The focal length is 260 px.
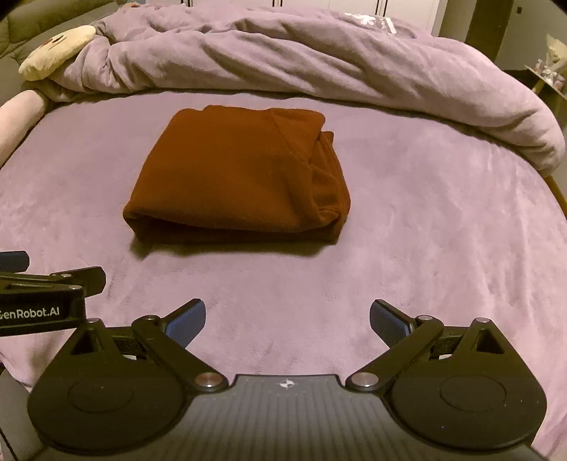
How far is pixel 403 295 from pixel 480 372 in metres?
0.202

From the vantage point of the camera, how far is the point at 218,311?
22.5 cm

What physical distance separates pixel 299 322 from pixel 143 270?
16.5cm

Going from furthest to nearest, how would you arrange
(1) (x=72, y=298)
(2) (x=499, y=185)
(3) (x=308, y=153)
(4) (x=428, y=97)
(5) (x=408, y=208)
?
(4) (x=428, y=97) > (2) (x=499, y=185) > (5) (x=408, y=208) > (3) (x=308, y=153) > (1) (x=72, y=298)

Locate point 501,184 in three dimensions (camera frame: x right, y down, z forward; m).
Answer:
(0.392, -0.101, 0.360)

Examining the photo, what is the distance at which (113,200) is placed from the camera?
0.991 ft

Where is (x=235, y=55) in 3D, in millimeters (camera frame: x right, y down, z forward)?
(-103, -366, 425)

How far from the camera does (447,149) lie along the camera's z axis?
0.396 metres

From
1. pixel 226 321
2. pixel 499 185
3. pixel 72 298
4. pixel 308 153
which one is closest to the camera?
pixel 72 298

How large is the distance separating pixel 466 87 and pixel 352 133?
0.290 m

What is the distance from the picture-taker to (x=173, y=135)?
287 mm

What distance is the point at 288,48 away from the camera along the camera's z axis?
1.383 ft

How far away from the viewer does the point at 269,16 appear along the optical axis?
45.2 centimetres

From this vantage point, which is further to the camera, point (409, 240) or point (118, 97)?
point (118, 97)

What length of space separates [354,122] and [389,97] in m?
0.109

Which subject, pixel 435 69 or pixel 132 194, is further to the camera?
pixel 435 69

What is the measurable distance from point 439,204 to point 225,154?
0.278 metres

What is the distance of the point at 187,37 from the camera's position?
1.432 ft

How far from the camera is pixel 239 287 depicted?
23.9 centimetres

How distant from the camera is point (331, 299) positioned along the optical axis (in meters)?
0.236

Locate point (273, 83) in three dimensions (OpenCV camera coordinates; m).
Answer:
(-0.027, -0.304, 0.449)

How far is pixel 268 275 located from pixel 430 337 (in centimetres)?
18.6

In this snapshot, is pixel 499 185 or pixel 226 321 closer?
pixel 226 321
